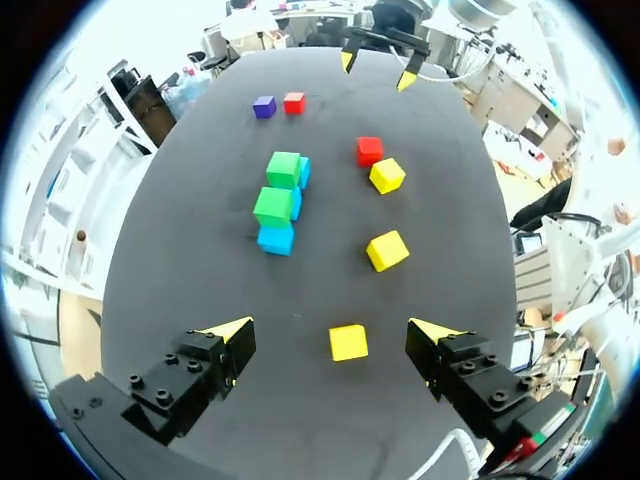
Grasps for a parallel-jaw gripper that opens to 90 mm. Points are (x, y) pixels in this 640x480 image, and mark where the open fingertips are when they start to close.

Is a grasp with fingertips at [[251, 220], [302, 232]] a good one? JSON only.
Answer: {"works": true}

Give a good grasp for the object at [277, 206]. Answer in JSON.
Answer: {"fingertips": [[253, 221], [301, 227]]}

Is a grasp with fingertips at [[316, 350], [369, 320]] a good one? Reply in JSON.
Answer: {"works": true}

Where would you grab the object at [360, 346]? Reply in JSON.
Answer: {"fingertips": [[320, 344], [372, 335]]}

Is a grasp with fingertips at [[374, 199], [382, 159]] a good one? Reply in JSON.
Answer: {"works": false, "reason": "blocked"}

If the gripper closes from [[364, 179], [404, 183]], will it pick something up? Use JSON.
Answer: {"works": true}

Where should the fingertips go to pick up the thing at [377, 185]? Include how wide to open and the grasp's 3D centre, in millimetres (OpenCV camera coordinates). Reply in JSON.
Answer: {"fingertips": [[363, 176], [405, 180]], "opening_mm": 57, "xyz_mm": [74, -88, 264]}

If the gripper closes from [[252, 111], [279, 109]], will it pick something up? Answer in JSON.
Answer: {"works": true}

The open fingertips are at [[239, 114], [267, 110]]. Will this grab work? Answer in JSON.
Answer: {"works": false, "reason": "finger_hits_object"}

